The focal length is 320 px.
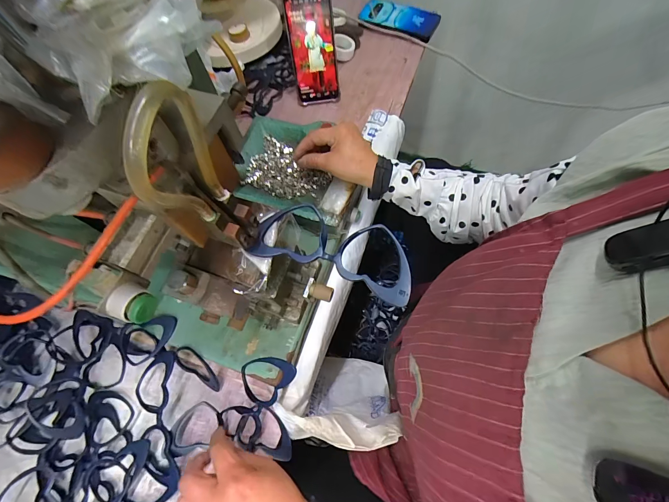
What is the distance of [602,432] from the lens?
0.530ft

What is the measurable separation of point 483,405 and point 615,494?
79mm

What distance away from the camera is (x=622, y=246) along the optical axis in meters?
0.191

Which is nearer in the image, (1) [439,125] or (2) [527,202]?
(2) [527,202]

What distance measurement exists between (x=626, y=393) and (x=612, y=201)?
12.9 cm

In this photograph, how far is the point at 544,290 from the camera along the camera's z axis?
227 mm

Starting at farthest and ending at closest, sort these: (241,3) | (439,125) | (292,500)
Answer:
(439,125)
(241,3)
(292,500)

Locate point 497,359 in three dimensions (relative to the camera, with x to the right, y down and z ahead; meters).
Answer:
(0.118, 0.078, 0.228)

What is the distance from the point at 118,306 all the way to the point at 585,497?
273mm

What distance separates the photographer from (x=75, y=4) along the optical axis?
10.6 cm

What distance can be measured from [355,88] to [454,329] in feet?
1.679

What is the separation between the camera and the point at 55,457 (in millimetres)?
391

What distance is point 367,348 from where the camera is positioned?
2.492 feet

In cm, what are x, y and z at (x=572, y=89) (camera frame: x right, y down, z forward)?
(66.8, -45.3, 88.7)

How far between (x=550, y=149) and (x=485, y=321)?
1137mm

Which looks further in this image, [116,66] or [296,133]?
[296,133]

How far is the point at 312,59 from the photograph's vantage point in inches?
21.62

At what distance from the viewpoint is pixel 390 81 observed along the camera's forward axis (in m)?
0.621

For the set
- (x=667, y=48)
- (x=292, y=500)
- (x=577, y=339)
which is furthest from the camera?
(x=667, y=48)

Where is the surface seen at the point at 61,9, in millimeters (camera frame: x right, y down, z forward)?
(-92, -82, 107)

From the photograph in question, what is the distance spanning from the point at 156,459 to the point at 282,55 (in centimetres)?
70.8

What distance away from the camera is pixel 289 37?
53.6 centimetres

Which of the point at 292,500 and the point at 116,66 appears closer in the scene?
the point at 116,66
